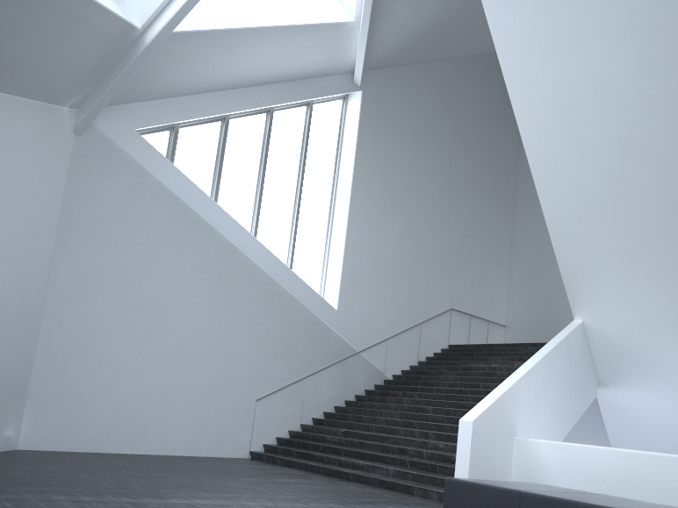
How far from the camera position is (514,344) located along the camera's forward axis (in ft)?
68.7

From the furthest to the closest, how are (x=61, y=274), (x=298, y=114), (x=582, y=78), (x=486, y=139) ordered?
(x=486, y=139)
(x=298, y=114)
(x=61, y=274)
(x=582, y=78)

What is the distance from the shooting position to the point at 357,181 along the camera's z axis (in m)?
20.3

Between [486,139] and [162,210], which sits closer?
[162,210]

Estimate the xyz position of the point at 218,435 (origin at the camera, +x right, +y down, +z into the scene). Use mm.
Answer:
(-2534, 3825, 16401)

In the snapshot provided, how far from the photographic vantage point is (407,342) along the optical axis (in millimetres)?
21619

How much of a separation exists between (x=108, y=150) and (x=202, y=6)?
3.18 meters

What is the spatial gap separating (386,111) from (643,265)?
957 cm

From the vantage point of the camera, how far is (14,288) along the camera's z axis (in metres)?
12.4

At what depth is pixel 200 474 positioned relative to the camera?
479 inches

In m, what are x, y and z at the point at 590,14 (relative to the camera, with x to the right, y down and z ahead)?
(3.59, -3.42, 11.06)

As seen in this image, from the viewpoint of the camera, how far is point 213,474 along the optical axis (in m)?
12.4

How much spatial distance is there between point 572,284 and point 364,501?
755cm

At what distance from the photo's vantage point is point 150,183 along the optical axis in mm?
15457

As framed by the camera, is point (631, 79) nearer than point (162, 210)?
Yes

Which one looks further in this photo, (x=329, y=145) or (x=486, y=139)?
(x=486, y=139)

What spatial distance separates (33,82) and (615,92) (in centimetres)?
870

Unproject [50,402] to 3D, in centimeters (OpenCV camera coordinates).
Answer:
(-499, 257, 1366)

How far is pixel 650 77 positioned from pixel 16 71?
8.91 meters

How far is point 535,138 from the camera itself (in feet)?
45.4

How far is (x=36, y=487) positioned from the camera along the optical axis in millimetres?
8659

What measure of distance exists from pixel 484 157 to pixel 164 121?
12.6 m

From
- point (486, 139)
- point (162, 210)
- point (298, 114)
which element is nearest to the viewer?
point (162, 210)
